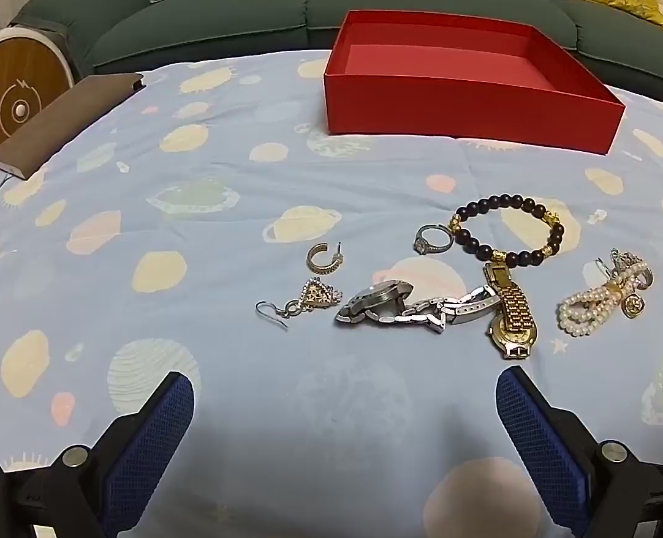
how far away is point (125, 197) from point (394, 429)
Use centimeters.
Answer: Around 23.9cm.
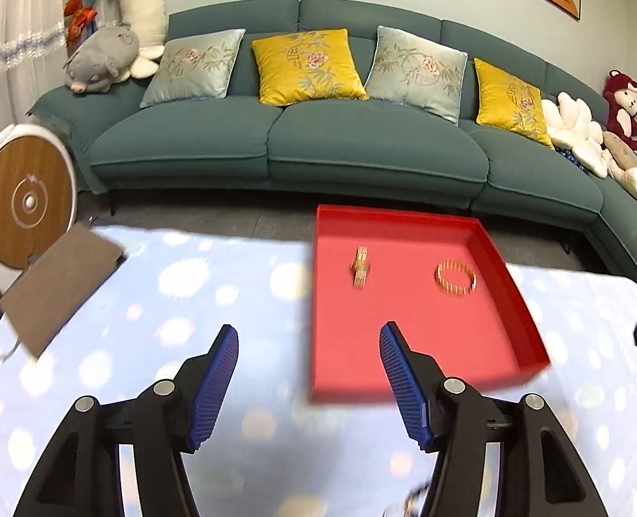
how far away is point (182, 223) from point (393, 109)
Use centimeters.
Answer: Around 88.9cm.
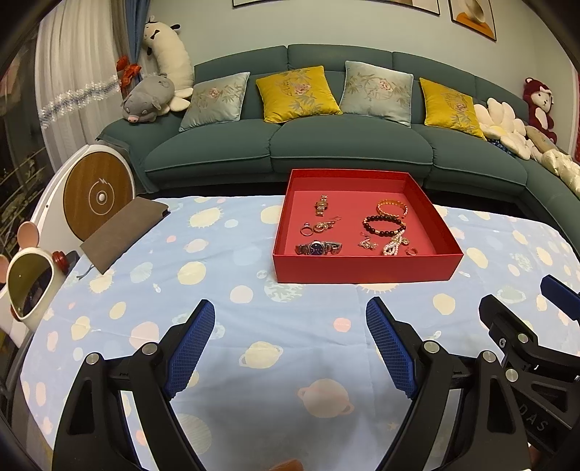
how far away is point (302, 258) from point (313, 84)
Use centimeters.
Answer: Around 117.4cm.
